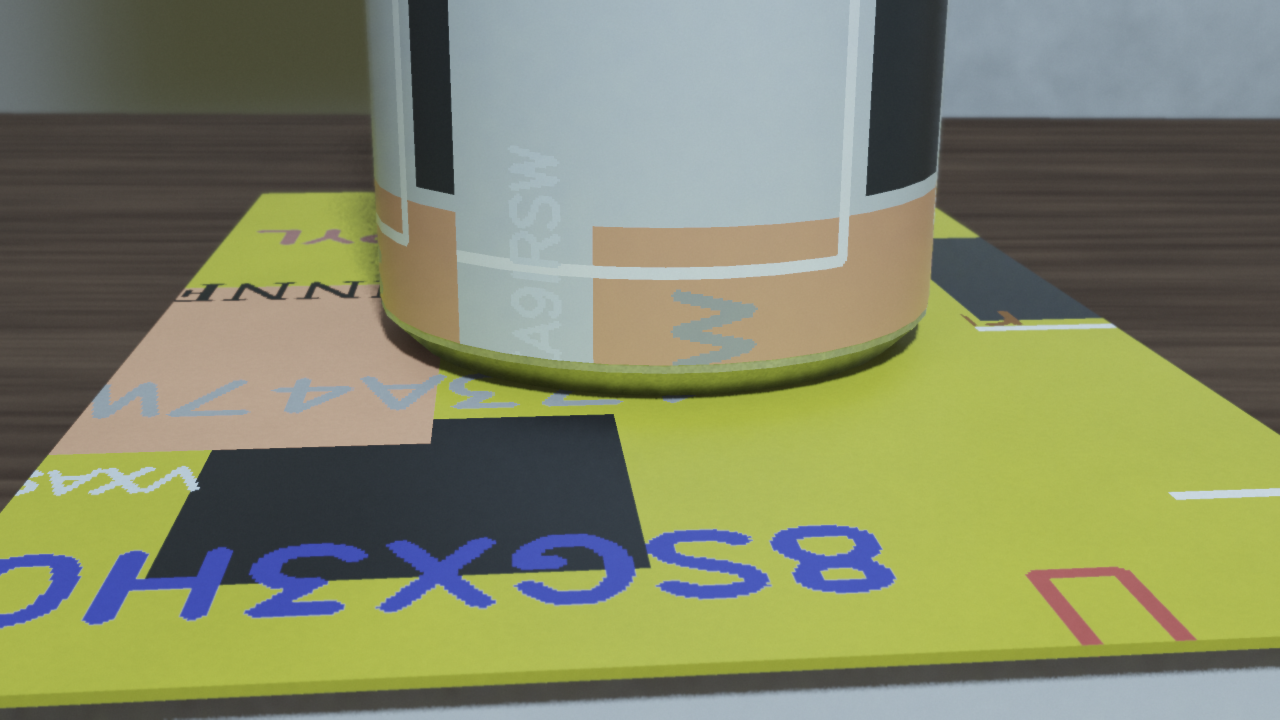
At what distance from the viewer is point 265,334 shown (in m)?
0.187

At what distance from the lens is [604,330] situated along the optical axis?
0.518ft

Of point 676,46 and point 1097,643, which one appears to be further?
point 676,46

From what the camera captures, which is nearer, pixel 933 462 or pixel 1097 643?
pixel 1097 643

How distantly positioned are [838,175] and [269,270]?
4.02 inches

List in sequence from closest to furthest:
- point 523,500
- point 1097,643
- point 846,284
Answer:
point 1097,643, point 523,500, point 846,284

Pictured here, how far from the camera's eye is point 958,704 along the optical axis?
0.365ft

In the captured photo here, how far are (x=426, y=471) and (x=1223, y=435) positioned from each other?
85 mm

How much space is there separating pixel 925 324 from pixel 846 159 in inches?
1.67

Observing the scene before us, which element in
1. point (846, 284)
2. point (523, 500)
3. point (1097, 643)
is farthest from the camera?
point (846, 284)

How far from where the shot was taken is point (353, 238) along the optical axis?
0.243 m

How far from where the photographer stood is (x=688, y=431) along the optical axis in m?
0.153

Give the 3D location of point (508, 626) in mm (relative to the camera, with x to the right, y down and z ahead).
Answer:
(-10, 21, 111)

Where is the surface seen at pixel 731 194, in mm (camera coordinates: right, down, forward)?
(10, -18, 154)

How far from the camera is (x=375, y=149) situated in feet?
0.584

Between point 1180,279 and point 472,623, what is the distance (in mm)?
205

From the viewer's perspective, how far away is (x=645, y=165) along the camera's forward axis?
0.499 feet

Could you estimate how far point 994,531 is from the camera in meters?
0.128

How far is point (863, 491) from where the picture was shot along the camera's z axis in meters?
0.137

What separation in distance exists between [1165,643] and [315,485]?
0.257 feet

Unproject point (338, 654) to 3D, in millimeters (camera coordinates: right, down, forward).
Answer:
(-23, 22, 107)

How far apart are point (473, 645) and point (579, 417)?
2.04 inches
